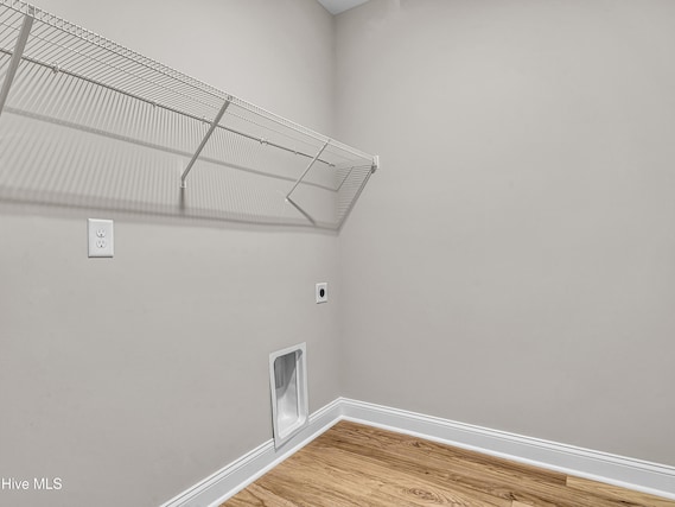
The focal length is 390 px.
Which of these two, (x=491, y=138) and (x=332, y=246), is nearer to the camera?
(x=491, y=138)

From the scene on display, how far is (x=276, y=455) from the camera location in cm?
182

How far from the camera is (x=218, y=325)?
155 centimetres

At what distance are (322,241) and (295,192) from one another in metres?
0.33

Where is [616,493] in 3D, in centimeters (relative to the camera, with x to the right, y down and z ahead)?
(113, 97, 159)

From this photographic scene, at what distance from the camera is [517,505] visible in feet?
4.92

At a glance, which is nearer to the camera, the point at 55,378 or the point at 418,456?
the point at 55,378

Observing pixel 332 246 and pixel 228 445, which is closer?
pixel 228 445

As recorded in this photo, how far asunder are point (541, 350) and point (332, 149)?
1458 millimetres

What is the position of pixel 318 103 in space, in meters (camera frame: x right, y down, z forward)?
(-0.11, -0.84, 2.19)

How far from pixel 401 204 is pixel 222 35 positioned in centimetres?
116

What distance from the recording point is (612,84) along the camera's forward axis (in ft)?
5.32

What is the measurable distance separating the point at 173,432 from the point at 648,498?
186 cm

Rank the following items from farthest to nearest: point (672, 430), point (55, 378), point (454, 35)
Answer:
point (454, 35) > point (672, 430) > point (55, 378)

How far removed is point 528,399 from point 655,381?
19.1 inches

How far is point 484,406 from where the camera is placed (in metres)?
1.91

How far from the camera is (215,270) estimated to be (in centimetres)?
154

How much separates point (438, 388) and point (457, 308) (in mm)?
440

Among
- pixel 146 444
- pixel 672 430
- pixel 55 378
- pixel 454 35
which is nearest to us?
pixel 55 378

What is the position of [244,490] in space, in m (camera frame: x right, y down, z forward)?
(-0.38, 0.98, 1.60)

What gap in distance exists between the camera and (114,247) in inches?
47.5

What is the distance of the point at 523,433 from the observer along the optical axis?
71.8 inches

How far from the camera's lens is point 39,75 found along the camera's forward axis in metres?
1.04
